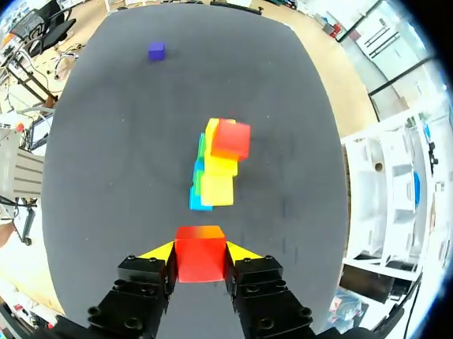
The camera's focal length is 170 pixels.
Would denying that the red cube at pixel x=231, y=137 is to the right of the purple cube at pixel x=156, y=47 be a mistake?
yes
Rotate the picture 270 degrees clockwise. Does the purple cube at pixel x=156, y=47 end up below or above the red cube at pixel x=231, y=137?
below
